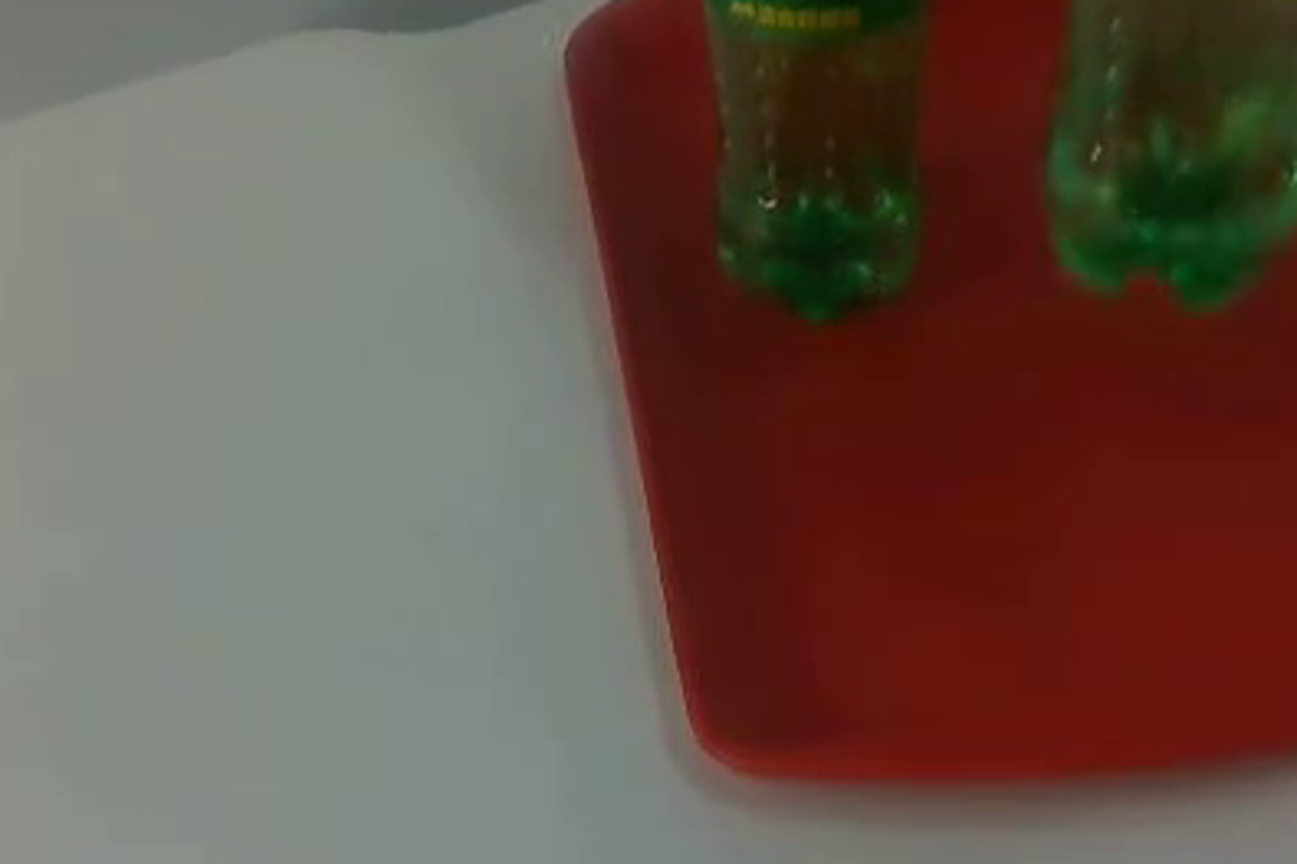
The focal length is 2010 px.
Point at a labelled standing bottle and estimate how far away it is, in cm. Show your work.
Location: (815, 96)
Endpoints: (720, 110), (917, 110)
Span in pixels = 917 - 720 = 197 px
Actual span ≈ 5.6 cm
Depth = focal length · actual span / span in pixels = 2010 · 5.6 / 197 = 57.1 cm
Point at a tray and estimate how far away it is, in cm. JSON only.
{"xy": [1078, 737], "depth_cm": 48.6}
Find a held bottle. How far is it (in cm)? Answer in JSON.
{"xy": [1200, 103], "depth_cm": 43.7}
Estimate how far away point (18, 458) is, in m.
0.601
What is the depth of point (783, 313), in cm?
61.4
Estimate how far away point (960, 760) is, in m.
0.481
